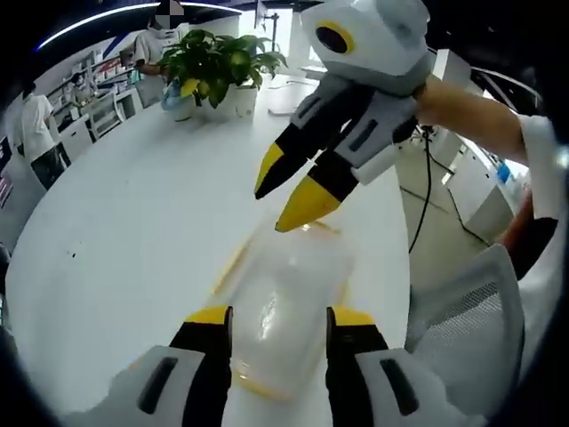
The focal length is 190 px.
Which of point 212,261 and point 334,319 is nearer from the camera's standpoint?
point 334,319

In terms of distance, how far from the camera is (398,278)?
24.8 cm

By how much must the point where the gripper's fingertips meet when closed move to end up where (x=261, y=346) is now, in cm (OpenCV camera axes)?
(-2.0, 9.4, 5.6)

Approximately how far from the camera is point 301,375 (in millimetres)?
160

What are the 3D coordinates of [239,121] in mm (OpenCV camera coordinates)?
(-134, -315, 531)

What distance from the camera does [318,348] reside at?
183 mm

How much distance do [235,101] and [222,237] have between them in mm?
443

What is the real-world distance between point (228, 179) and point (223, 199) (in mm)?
56

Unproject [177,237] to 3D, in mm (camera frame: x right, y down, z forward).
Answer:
(-161, 26, 258)

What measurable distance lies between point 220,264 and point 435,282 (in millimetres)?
1612

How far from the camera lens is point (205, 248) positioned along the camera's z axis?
0.828 feet

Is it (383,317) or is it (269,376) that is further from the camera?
(383,317)

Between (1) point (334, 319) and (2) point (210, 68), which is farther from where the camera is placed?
(2) point (210, 68)

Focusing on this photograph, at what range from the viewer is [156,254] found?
0.234 metres

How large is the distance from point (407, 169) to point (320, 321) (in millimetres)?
2519

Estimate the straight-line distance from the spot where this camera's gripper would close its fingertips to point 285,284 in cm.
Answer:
11.4

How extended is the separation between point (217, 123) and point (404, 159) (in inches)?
102.27

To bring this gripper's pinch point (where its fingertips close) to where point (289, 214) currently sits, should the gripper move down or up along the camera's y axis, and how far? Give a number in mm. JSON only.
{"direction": "up", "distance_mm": 54}

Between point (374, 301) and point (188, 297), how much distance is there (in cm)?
25.1

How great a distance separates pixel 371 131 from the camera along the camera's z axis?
99 mm

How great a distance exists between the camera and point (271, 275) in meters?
0.239

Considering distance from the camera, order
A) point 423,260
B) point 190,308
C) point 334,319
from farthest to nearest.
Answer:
point 423,260 > point 190,308 > point 334,319

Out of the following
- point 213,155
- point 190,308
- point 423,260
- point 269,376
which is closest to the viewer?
point 269,376

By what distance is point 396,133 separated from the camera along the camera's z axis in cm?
9.2

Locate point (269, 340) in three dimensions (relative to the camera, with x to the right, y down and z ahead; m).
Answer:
(-0.014, 0.138, 0.186)

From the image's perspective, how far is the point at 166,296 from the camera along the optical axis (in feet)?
0.655

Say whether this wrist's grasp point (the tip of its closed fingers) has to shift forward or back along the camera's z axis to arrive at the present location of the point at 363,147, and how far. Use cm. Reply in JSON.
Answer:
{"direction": "back", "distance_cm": 2.5}
